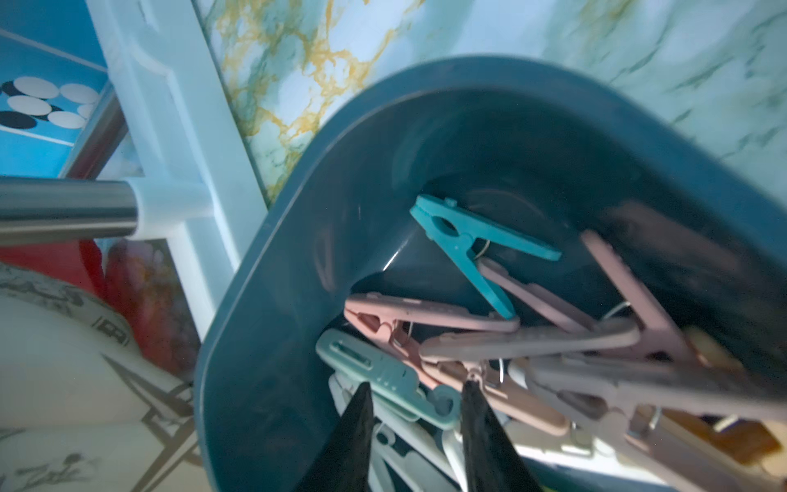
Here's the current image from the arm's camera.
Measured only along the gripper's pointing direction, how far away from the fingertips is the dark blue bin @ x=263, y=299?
In the gripper's forward direction, the gap from the tips to the dark blue bin measures 0.9 centimetres.
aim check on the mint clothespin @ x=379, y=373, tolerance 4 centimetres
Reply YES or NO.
YES
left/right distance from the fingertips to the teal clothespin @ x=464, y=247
Lining my fingers up with the teal clothespin @ x=464, y=247 takes a sideways move of 2.0 centimetres right.
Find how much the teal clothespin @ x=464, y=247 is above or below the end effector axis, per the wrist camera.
In the gripper's frame, the teal clothespin @ x=464, y=247 sits relative to its pointing line, up or down, at 3.9 centimetres up.
